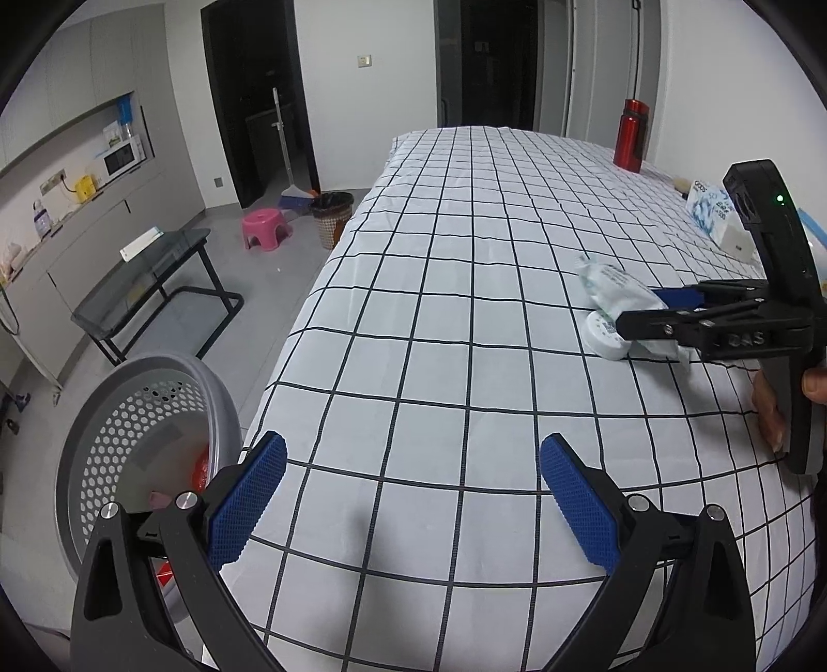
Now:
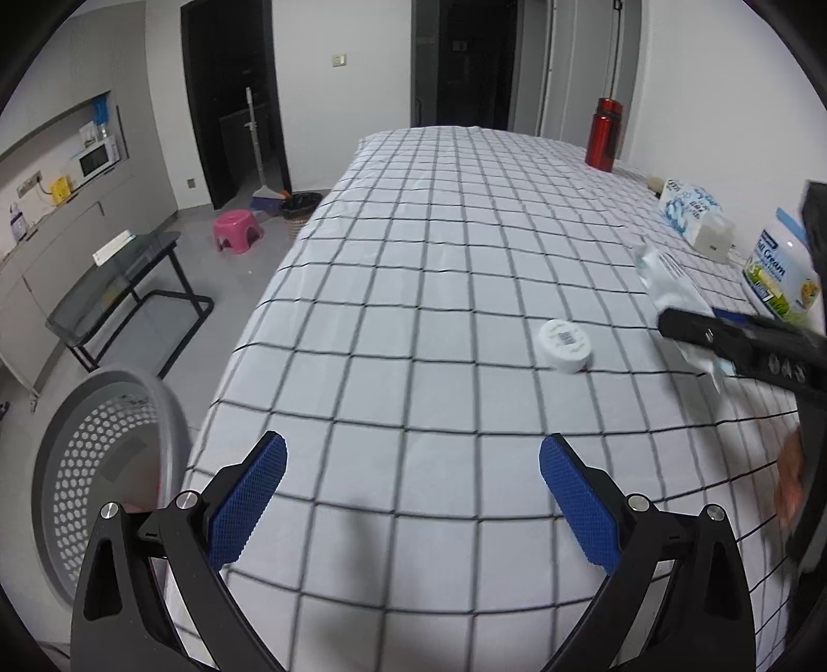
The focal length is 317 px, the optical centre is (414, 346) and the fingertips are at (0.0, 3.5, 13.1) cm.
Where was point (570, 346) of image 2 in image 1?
[613, 335]
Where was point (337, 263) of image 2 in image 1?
[389, 254]
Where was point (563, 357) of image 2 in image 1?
[608, 345]
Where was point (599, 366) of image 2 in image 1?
[641, 355]
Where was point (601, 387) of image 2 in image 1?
[643, 374]
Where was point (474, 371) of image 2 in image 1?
[529, 356]
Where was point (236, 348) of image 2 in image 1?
[291, 333]
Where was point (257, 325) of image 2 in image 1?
[312, 311]
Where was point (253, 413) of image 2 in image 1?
[313, 394]
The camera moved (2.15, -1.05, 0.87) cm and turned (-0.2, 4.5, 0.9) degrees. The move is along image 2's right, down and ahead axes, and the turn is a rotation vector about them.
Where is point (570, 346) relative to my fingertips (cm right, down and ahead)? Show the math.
Match in image 1: (613, 335)
Lens distortion: too large to triangulate
Estimated depth ≈ 18.7 cm
Right of the camera ≈ 10.0 cm
Down from the camera ≈ 0.0 cm
Offset = (right, down, depth) - fingertips = (10.0, 0.0, 18.7) - (0.0, 3.5, 13.1) = (10.0, -3.5, 5.6) cm
Would the fingertips close on that exact spot? no
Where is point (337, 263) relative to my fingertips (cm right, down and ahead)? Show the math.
Match in image 1: (389, 254)
Lens distortion: too large to triangulate
Estimated depth ≈ 26.2 cm
Right of the camera ≈ -6.6 cm
Down from the camera ≈ -7.2 cm
Offset = (right, down, depth) - fingertips = (-6.6, -7.2, 26.2) - (0.0, 3.5, 13.1) = (-6.6, -10.7, 13.1) cm
Would the fingertips close on that exact spot? no
